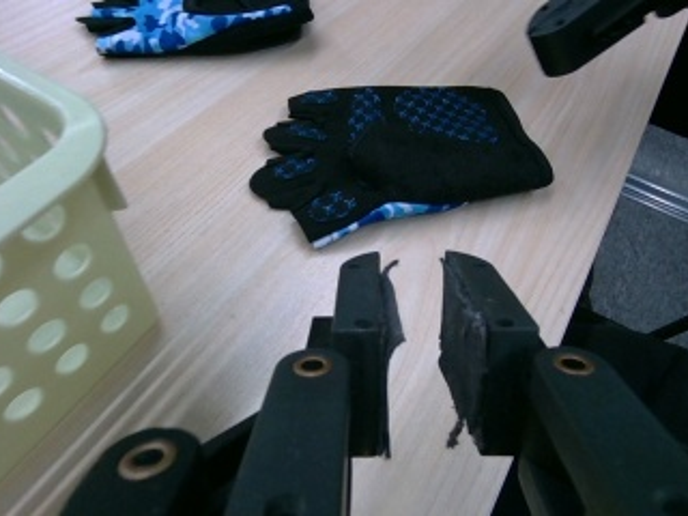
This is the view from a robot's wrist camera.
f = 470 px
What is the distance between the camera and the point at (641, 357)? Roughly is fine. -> 28 cm.
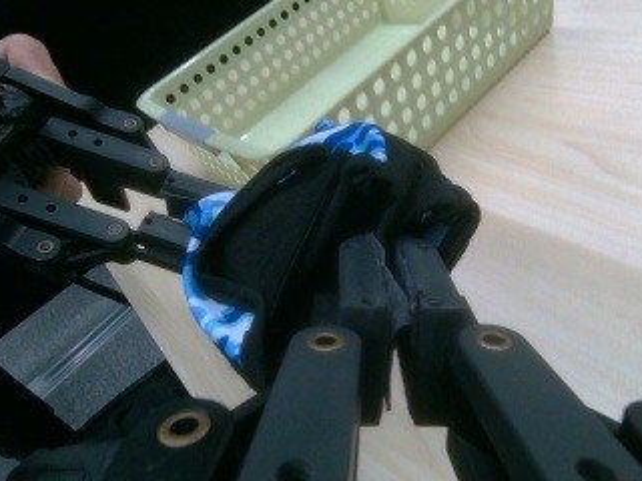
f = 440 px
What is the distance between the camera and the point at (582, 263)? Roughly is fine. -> 20 cm.
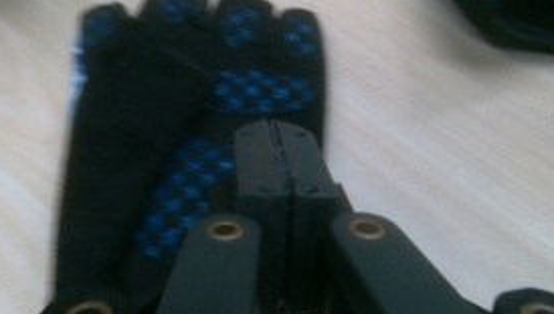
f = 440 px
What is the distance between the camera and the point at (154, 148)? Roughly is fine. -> 13 cm.
